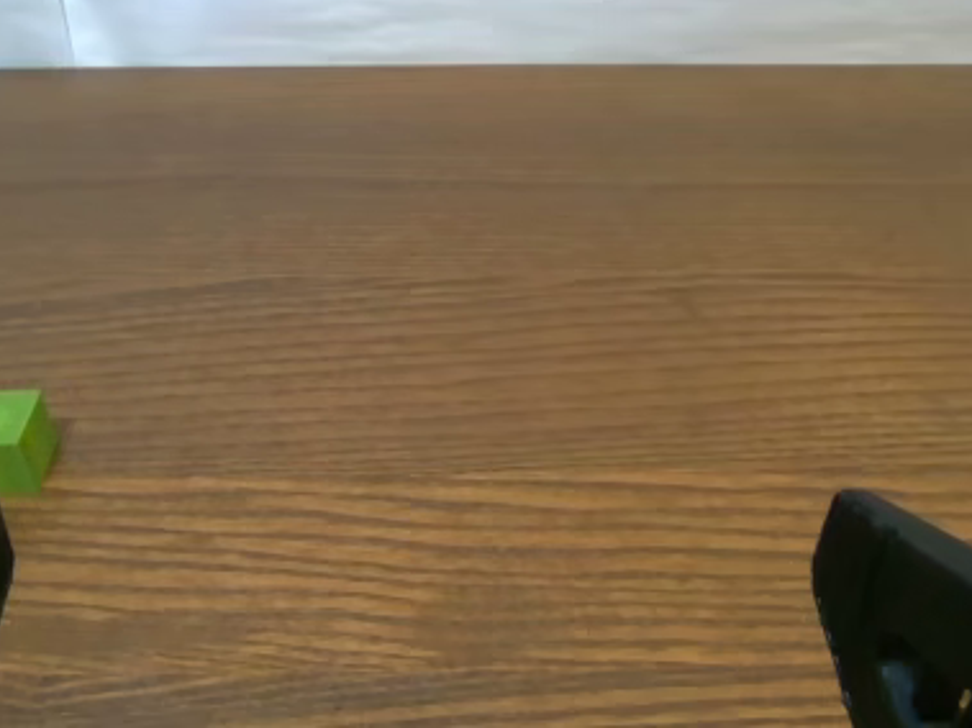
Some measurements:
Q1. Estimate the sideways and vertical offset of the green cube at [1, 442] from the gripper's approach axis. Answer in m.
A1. 0.142 metres left, 0.113 metres down.

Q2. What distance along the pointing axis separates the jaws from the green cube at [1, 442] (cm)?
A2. ~15.0 centimetres.

